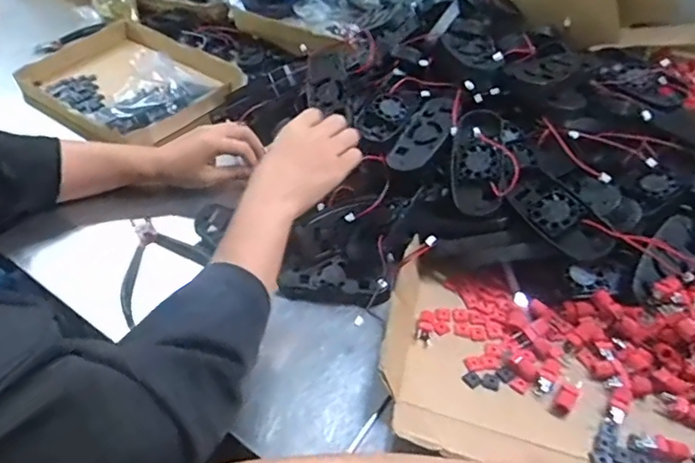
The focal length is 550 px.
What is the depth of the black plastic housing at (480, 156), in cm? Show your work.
Edges: (479, 109), (475, 217)
Real size ~ 10.9 cm
Size in the image = sqrt((479 - 475)**2 + (217 - 109)**2) = 108 px
Distance from the camera = focal length * real size / size in the image = 550 * 10.9 / 108 = 55.5 cm
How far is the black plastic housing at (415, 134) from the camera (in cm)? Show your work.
Edges: (450, 98), (397, 171)
Real size ~ 9.8 cm
Size in the image = sqrt((450 - 397)**2 + (171 - 98)**2) = 90 px
Distance from the camera = focal length * real size / size in the image = 550 * 9.8 / 90 = 59.9 cm
